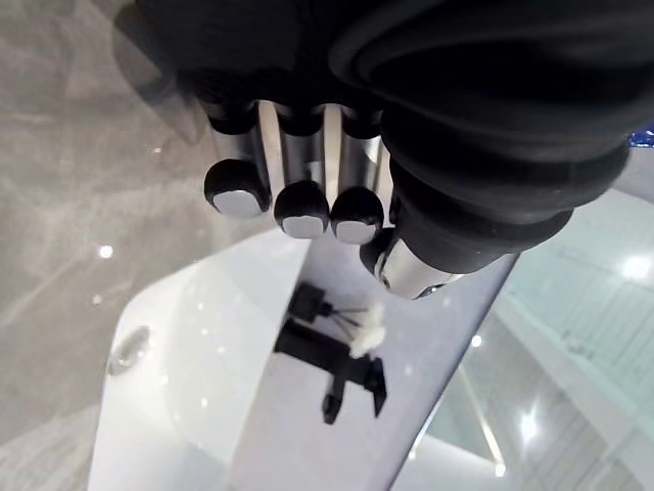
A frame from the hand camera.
The direct distance between the surface at column 122, row 167 and the surface at column 616, row 84 works out to 7.1 inches.
Going straight from the surface at column 200, row 86 to the surface at column 41, row 244 covers 4.5 inches.
The segment joining the surface at column 44, row 174 and the surface at column 407, row 222 has a length of 5.6 inches.
Between the surface at column 41, row 244 and the surface at column 200, row 86, the one that lies farther from the camera is the surface at column 41, row 244.
Looking through the camera, the surface at column 122, row 167 is about 5.9 inches away.
Comparing the surface at column 407, row 222 with the surface at column 616, row 84, the nearer to the camera is the surface at column 616, row 84.
The image puts the surface at column 44, row 174 at a depth of 4.7 inches.
The estimated depth of the surface at column 67, row 146 from the camera is 4.9 inches.
